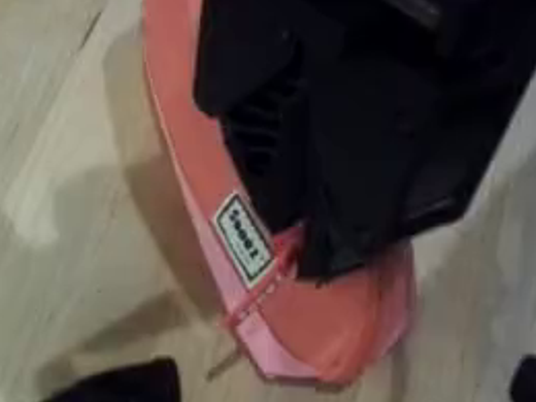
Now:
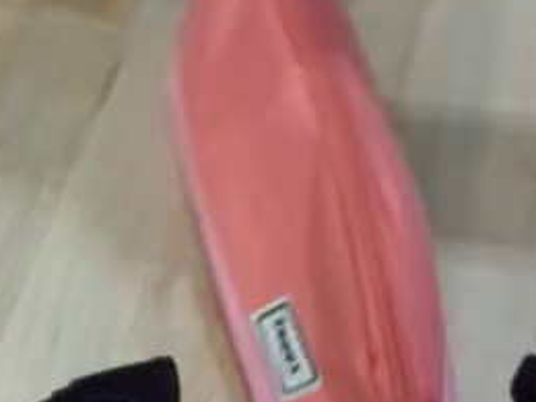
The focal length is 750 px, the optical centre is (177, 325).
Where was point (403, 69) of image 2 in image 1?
hidden
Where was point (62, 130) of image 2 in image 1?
[48, 68]
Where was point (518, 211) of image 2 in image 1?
hidden
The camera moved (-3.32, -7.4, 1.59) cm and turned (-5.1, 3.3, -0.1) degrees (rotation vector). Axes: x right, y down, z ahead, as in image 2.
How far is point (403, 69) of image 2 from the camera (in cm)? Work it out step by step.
In image 1: hidden, so can't triangulate
Depth by eye: about 37.1 cm
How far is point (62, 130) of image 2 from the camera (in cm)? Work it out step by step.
In image 1: (48, 68)
Lens distortion: small
Without the rotation = (48, 68) rotated by (5.1, -3.3, 0.1) degrees = (-2, -13)
Shift in y = -13 - 130 = -143 px
Pixels from centre = -13 - 325 = -338 px
Depth = (focal length * move down - pixels from centre * move ahead) / shift = (750 * (-7.4) - (-338) * 1.59) / (-143) = (-5550 - (-537.42)) / (-143) = -5012.58 / (-143) = 35.1 cm
